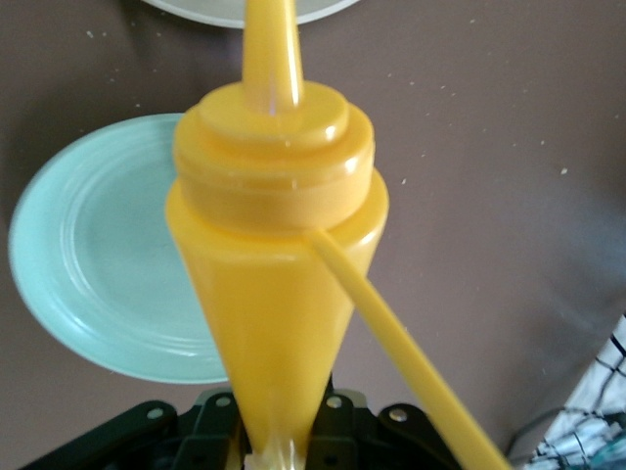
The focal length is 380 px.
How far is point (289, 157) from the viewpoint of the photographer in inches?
3.62

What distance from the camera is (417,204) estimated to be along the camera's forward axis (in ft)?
0.874

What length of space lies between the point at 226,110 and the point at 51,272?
0.597 feet

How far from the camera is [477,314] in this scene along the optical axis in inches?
13.95

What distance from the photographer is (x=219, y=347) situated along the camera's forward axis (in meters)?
0.110

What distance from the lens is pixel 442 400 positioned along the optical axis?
6.7cm

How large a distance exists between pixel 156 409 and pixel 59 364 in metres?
0.225

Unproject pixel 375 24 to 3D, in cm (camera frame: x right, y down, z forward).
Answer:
(3.1, -11.0, 19.6)

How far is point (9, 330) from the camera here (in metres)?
0.253

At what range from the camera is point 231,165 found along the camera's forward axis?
8.6cm

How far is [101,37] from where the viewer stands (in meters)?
0.171

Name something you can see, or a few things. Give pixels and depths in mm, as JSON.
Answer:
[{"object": "bottle", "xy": [278, 255], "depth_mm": 88}]

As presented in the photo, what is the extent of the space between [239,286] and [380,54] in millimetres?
168

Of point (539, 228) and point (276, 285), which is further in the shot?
point (539, 228)

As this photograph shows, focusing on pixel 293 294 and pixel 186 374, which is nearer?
pixel 293 294

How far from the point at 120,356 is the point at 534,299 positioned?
1.178ft

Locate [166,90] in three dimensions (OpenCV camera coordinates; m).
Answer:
(-0.075, -0.073, 0.189)

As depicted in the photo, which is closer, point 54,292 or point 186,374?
point 54,292
